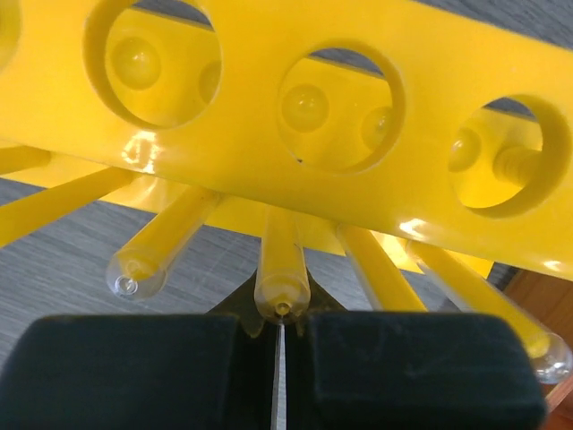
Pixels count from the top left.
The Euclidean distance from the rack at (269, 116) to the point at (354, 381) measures 4.9 cm.
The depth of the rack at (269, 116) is 6.6 cm.
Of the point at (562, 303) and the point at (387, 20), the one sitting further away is the point at (562, 303).
